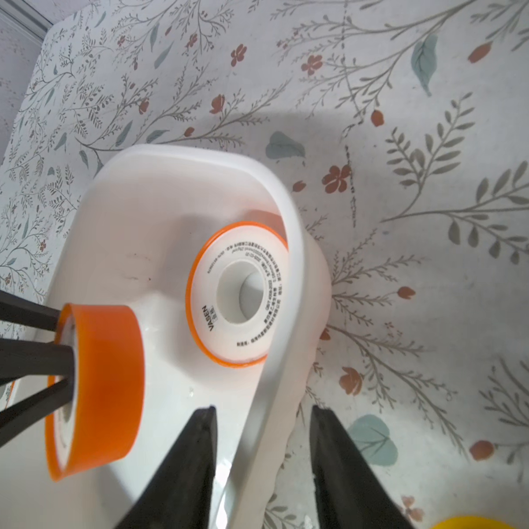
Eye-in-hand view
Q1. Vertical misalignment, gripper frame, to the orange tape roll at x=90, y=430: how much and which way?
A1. down: 0.028 m

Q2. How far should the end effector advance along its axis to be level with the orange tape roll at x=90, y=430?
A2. 0.018 m

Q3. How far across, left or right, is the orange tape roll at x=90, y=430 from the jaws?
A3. left: 0.073 m

